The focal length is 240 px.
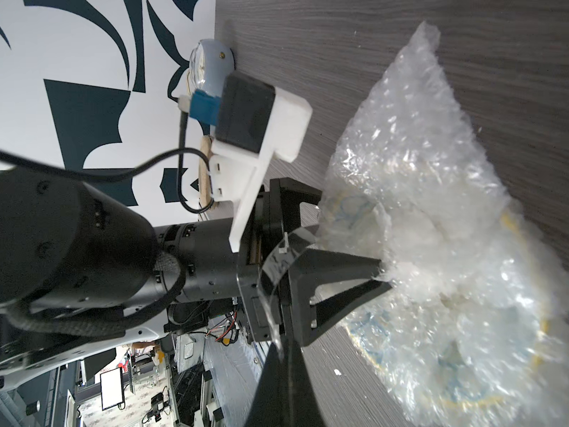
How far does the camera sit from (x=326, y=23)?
0.759 feet

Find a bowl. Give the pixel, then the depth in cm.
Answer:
(439, 370), 13.7 cm

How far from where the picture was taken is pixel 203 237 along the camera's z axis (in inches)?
6.53

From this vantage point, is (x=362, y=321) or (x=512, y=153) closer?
(x=512, y=153)

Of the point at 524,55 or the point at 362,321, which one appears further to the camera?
the point at 362,321

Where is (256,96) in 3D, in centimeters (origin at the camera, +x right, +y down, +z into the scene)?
(-1.3, -5.2, 11.4)

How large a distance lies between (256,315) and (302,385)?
0.252 feet

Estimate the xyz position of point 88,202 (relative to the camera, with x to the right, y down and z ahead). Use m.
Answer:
(-0.087, -0.004, 0.108)

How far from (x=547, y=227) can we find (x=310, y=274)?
122 millimetres

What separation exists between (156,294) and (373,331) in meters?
0.146

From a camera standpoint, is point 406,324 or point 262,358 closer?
point 406,324

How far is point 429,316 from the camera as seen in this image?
140mm

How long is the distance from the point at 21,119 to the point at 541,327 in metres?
0.732

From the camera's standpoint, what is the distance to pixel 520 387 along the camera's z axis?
0.102 metres

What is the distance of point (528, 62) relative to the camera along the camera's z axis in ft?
0.390

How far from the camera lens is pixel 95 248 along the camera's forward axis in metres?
0.107

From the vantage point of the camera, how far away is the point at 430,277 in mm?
129

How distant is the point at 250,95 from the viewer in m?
0.114
